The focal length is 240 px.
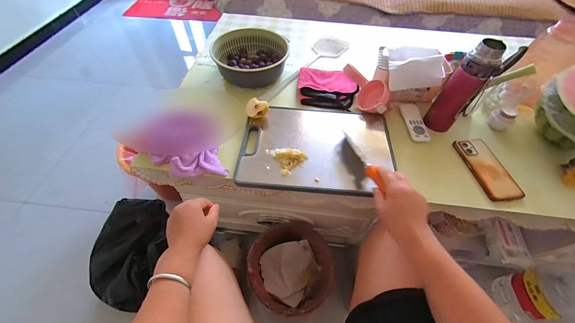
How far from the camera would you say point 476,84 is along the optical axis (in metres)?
0.512

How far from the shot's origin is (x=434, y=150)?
0.587m

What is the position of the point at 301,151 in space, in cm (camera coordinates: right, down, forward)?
(3.1, -2.1, 53.9)

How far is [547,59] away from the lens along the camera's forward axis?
0.585 metres

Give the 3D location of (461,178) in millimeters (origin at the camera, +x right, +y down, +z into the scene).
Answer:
(387, 38, 540)

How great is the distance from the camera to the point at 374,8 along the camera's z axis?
4.200 feet

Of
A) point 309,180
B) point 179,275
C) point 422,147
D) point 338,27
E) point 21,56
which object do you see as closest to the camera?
point 179,275

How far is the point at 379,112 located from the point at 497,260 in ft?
1.960

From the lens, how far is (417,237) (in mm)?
373

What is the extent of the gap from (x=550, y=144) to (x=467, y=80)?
298mm

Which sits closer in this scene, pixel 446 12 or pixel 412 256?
pixel 412 256

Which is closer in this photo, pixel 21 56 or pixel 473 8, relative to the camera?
pixel 473 8

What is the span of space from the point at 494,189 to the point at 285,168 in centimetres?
44.8

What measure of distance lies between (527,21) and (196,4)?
7.938 ft

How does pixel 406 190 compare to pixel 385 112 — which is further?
pixel 385 112

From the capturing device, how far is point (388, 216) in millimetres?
401

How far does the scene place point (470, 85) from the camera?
0.521 metres

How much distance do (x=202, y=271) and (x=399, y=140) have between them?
20.98 inches

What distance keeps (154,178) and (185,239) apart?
9.57 inches

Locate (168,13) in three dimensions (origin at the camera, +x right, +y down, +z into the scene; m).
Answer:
(-1.100, -1.365, 2.232)

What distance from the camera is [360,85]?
0.671m

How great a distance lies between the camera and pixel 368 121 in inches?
25.56

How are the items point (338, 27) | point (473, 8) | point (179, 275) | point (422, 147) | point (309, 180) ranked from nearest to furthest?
point (179, 275) → point (309, 180) → point (422, 147) → point (338, 27) → point (473, 8)
